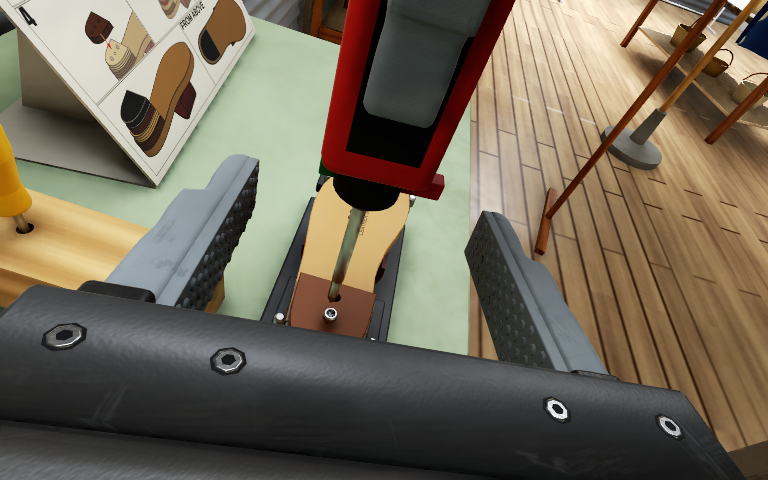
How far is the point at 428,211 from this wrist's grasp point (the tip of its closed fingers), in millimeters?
403

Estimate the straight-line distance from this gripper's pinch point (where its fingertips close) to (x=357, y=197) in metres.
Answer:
0.014

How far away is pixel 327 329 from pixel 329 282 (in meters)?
0.035

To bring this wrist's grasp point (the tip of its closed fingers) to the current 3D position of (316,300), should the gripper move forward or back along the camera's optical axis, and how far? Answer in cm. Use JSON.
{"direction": "forward", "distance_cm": 11.4}

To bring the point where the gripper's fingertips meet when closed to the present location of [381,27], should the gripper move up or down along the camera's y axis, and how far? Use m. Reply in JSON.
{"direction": "up", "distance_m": 0.044}

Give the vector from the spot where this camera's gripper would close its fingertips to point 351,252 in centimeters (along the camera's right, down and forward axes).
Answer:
(-1.1, 1.8, 5.6)

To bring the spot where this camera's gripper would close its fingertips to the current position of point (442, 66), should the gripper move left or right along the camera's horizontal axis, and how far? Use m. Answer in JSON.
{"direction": "right", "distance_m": 0.020}

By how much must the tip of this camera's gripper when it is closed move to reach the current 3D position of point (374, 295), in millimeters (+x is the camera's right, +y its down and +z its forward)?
(-1, 49, 128)

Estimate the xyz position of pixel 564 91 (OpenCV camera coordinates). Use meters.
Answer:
(1.350, -1.111, 3.094)

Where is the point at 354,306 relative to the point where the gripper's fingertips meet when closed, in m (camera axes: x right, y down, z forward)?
(-0.014, 0.055, 0.118)

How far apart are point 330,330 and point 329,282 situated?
0.036 metres

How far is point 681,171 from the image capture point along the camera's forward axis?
2729 mm

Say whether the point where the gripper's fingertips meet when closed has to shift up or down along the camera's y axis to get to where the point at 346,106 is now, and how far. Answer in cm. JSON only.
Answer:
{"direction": "up", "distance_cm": 2.9}

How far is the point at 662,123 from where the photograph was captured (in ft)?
10.436

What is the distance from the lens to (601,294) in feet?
5.804

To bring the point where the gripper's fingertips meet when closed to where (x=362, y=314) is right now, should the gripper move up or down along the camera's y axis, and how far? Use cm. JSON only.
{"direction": "down", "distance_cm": 6.0}

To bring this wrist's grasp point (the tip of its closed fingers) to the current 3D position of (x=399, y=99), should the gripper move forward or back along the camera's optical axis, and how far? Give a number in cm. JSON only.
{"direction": "back", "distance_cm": 4.1}

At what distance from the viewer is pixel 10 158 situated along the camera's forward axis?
0.873ft

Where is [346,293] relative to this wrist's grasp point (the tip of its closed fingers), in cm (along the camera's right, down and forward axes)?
(-2.0, 4.7, 12.3)

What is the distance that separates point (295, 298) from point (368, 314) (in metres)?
0.048
